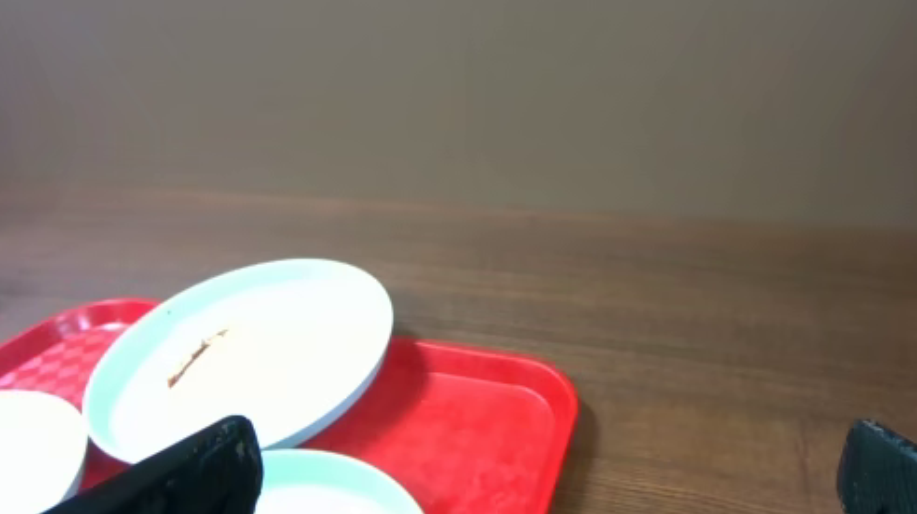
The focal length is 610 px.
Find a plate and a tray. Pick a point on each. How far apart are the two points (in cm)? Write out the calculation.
Plate: pixel (260, 347), depth ≈ 41.1 cm
Tray: pixel (457, 423), depth ≈ 35.3 cm
Offset across the image ≈ 14.7 cm
Depth offset = 41.1 - 35.3 = 5.8 cm
Distance = √(offset across the image² + depth offset²) = √(14.7² + 5.8²) = 15.8 cm
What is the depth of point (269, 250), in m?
0.57
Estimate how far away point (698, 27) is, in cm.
53.3
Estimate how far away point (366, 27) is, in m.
0.59
